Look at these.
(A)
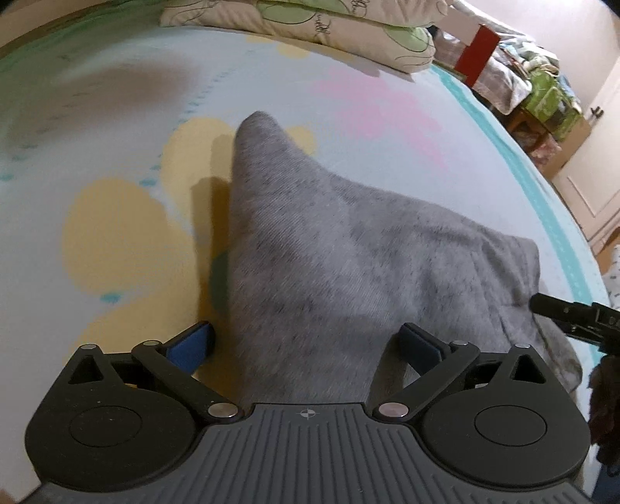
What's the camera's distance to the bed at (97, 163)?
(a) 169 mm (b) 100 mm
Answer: a
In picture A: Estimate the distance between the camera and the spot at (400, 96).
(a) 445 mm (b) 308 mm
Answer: a
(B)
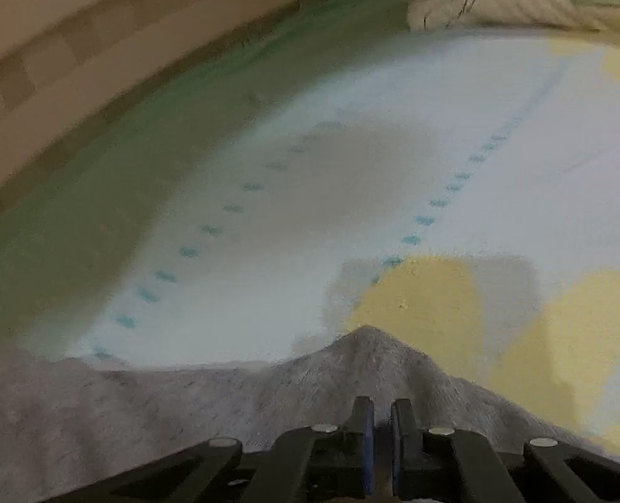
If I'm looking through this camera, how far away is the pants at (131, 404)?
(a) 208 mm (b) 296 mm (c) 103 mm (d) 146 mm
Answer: a
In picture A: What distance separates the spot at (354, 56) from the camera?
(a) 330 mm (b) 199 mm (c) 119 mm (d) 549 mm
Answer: d
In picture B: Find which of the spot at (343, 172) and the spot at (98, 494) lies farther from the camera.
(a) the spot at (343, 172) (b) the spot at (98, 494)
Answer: a
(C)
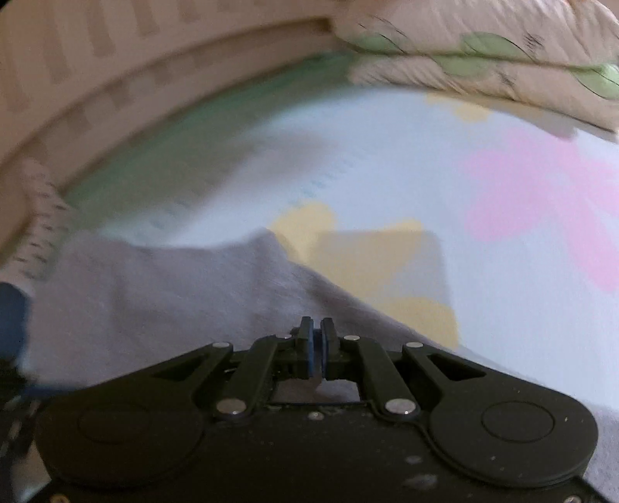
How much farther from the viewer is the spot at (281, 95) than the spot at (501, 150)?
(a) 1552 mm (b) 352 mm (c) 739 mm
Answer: b
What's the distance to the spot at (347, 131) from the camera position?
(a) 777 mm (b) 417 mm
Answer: b
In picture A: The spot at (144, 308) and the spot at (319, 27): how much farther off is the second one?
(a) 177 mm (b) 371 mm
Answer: b
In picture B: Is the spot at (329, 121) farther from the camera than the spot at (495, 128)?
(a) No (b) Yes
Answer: b
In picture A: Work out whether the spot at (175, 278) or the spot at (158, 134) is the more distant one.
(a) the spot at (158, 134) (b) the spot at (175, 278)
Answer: a
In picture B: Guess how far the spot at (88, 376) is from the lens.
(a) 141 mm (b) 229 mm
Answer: b
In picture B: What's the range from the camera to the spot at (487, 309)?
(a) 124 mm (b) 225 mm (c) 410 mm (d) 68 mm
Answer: b
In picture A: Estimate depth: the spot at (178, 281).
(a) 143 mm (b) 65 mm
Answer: a
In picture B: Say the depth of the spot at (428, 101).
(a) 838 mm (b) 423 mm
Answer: b
